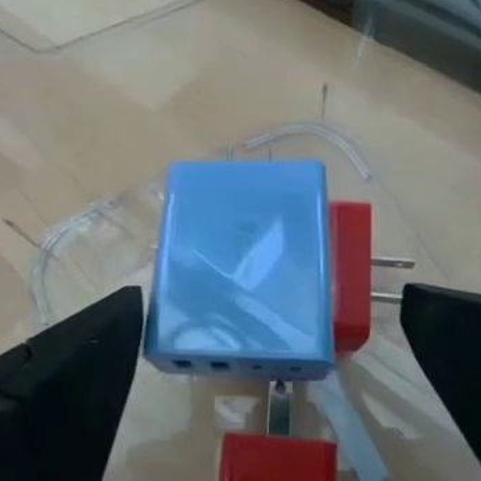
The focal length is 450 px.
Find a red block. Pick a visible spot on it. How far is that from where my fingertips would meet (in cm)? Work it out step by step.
Where the fingertips would meet: at (279, 306), depth: about 10.9 cm
Red block: at (259, 458), depth: about 10.8 cm
Forward = object depth - fingertip depth = 10.8 - 10.9 = -0.1 cm
Right of the fingertips: about -0.5 cm
Down from the fingertips: about 3.7 cm
Total distance = sqrt(forward^2 + right^2 + down^2) = sqrt((-0.1)^2 + (-0.5)^2 + 3.7^2) = 3.7 cm
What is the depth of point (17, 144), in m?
0.210
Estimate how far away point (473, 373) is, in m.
0.081
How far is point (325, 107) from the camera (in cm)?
20.5
